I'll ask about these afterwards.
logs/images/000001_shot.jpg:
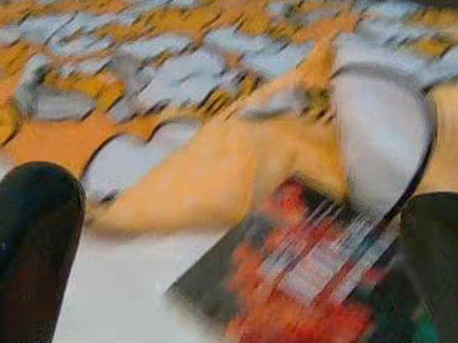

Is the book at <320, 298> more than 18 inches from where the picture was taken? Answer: No.
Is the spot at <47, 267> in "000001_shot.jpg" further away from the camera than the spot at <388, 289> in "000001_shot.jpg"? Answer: No.
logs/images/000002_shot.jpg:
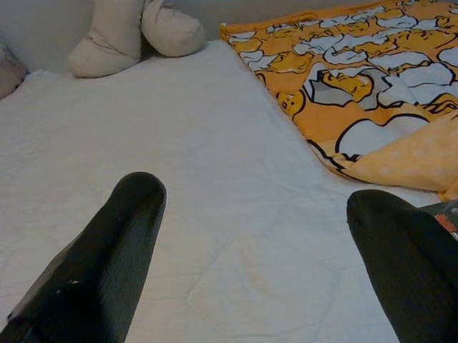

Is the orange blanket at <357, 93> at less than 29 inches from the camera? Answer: Yes.
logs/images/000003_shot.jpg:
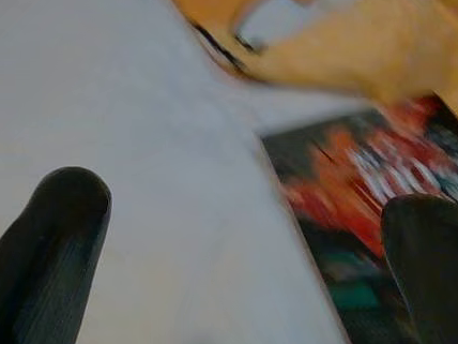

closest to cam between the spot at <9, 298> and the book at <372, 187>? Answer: The spot at <9, 298>.
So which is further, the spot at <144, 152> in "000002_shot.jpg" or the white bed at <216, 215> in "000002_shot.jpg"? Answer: The spot at <144, 152> in "000002_shot.jpg".
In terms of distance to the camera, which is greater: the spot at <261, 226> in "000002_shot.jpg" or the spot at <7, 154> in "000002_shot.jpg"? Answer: The spot at <7, 154> in "000002_shot.jpg".
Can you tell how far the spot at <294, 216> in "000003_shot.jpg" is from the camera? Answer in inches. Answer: 10.5 inches.
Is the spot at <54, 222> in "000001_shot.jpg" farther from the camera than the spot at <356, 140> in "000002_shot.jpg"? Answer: No.
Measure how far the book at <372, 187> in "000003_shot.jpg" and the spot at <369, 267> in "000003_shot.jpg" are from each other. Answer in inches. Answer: 2.1 inches.
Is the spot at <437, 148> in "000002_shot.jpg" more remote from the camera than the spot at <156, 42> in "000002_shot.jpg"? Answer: No.
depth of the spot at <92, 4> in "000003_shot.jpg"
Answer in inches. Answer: 17.2 inches.
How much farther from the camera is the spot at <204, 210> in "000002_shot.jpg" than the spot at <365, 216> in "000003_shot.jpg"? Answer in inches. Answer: 4.6 inches.
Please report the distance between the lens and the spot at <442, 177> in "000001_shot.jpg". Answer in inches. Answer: 13.6 inches.
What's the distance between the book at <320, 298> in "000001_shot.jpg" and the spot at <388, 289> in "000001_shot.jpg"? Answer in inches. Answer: 1.7 inches.
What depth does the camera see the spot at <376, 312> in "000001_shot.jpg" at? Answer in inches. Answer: 12.3 inches.
